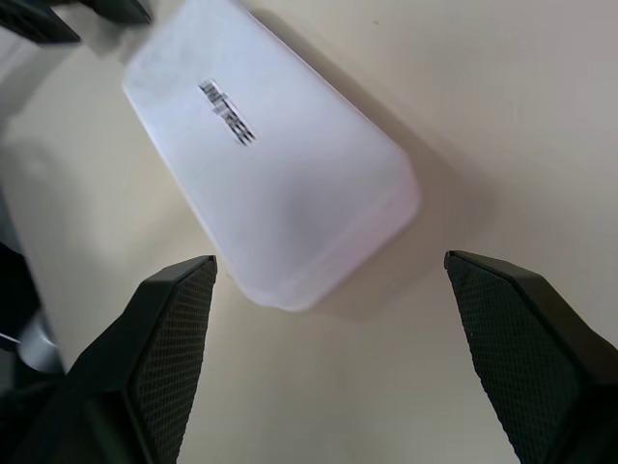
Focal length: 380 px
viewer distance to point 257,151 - 0.15 m
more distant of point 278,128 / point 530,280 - point 278,128
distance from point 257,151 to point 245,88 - 0.04 m
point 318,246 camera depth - 0.13 m
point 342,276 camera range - 0.14 m
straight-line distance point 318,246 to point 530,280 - 0.07 m
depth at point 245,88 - 0.17 m
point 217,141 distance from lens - 0.16 m
